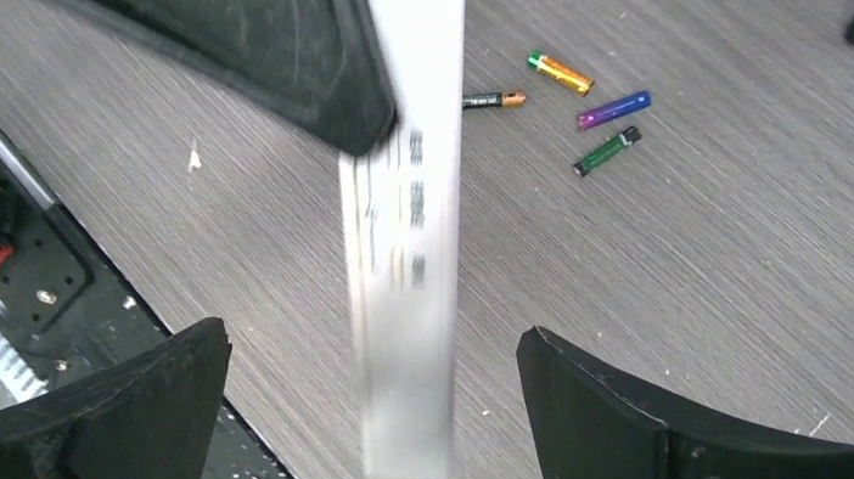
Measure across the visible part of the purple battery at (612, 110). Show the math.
Actual size ≈ 4.3 cm
Endpoints: (578, 123), (649, 97)
Size in pixels = √((649 - 578)² + (123 - 97)²) = 76 px
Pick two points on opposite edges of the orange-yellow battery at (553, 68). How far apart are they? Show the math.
Actual size ≈ 4.2 cm
Endpoints: (531, 57), (591, 89)
Size in pixels = √((591 - 531)² + (89 - 57)²) = 68 px
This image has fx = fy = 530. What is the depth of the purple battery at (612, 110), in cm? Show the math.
Distance = focal length · actual size / size in pixels = 530 · 4.3 / 76 = 30.0 cm
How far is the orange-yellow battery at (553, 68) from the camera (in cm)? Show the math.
Distance = focal length · actual size / size in pixels = 530 · 4.2 / 68 = 32.7 cm
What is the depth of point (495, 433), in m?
0.337
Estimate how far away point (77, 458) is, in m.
0.076
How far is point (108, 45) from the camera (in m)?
0.400
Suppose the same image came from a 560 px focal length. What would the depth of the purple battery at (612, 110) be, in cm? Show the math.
Distance = focal length · actual size / size in pixels = 560 · 4.3 / 76 = 31.7 cm
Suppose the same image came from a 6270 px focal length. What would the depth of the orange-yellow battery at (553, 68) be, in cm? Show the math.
Distance = focal length · actual size / size in pixels = 6270 · 4.2 / 68 = 387.3 cm
